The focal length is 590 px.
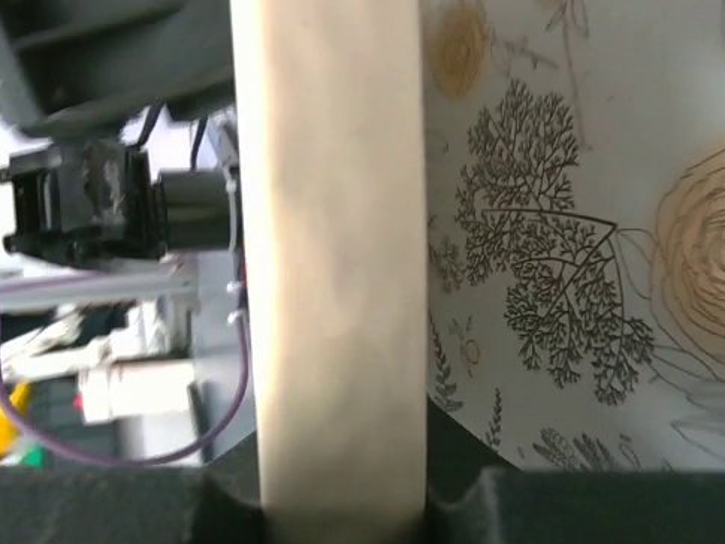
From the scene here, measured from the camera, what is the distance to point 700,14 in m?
0.103

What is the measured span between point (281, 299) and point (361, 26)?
30 millimetres

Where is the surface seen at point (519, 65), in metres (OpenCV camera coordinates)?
(0.040, -0.052, 0.149)

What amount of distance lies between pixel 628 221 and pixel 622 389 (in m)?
0.036

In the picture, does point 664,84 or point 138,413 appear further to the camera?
point 138,413

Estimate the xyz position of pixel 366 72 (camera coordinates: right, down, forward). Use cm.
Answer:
(0.0, -2.1, 6.3)

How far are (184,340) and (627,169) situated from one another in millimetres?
924

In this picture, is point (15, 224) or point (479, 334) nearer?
point (479, 334)

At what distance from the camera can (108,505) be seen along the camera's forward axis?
33 mm

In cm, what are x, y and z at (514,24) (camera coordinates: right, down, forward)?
(3.9, -6.3, 15.0)

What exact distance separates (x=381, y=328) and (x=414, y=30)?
0.032 metres

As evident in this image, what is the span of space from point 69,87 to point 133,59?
2.2cm

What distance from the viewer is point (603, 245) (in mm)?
128

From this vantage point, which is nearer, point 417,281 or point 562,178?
point 417,281

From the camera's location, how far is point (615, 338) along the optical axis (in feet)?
0.413

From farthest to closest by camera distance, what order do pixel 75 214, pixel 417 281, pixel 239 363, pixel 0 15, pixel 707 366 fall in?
pixel 239 363, pixel 75 214, pixel 0 15, pixel 707 366, pixel 417 281

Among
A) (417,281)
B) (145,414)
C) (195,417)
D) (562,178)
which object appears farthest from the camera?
(145,414)

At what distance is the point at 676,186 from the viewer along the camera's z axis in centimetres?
11.0

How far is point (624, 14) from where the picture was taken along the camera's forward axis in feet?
0.388

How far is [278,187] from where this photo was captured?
2.49 inches

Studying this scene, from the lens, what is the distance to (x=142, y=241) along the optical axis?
39.7 cm

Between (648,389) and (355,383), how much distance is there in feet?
0.277

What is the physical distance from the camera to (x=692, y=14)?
4.10 inches
